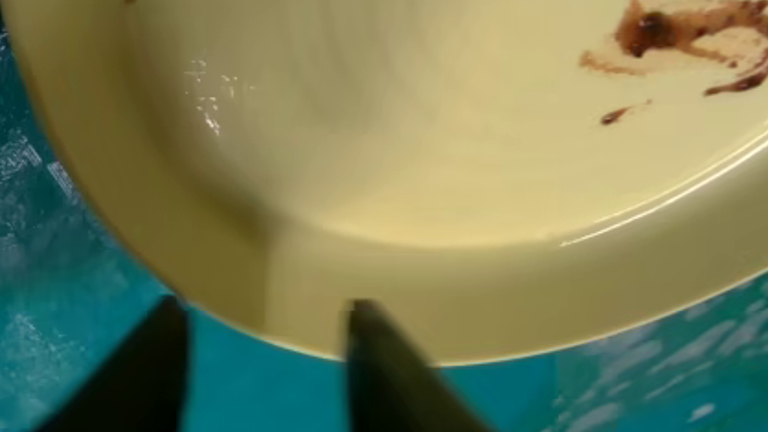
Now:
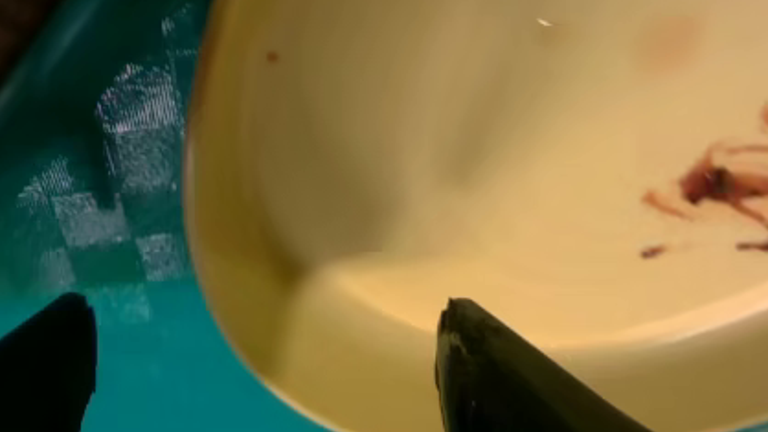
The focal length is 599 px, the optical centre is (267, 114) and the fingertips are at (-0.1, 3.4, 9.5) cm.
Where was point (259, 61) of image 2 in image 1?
[118, 8]
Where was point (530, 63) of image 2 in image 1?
out of view
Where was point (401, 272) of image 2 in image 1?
[370, 196]
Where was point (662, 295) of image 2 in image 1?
[642, 159]
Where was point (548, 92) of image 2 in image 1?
out of view
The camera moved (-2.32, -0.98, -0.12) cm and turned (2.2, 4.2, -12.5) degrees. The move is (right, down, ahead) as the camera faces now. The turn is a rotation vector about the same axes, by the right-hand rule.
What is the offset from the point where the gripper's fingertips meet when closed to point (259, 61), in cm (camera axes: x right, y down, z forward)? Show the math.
Match in image 1: (118, 8)
Lens distortion: small
Corrected for the turn = (118, 8) rotated by (-2.2, -4.2, 12.5) degrees = (97, -5)
Shift in x = 97 − 259 = -162 px
Pixels from centre = 97 − 267 = -170 px
Depth = (focal length × move right − pixels from centre × move ahead) ÷ shift = (599 × (-2.32) − (-170) × (-0.12)) ÷ (-162) = (-1389.68 − 20.4) ÷ (-162) = -1410.08 ÷ (-162) = 8.7 cm
Right of the camera = (x − centre x) × depth ÷ focal length = (259 − 267) × 8.7 ÷ 599 = -0.1 cm
Down from the camera = (y − centre y) × depth ÷ focal length = (61 − 114) × 8.7 ÷ 599 = -0.8 cm
Offset = (right, down, depth) − fingertips = (-0.1, -0.8, 8.7) − (-0.1, 3.4, 9.5) = (0.0, -4.2, -0.8) cm
If I closed now, would that point be between the fingertips? no
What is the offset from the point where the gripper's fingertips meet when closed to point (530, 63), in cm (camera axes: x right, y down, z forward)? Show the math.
Match in image 1: out of view, so can't triangulate
Depth by eye ≈ 9.5 cm
Right of the camera = (x − centre x) × depth ÷ focal length = (530 − 267) × 9.5 ÷ 599 = 4.2 cm
Down from the camera = (y − centre y) × depth ÷ focal length = (63 − 114) × 9.5 ÷ 599 = -0.8 cm
Offset = (right, down, depth) − fingertips = (4.2, -0.8, 9.5) − (-0.1, 3.4, 9.5) = (4.3, -4.2, 0.0) cm
If I closed now, would that point be between the fingertips? no
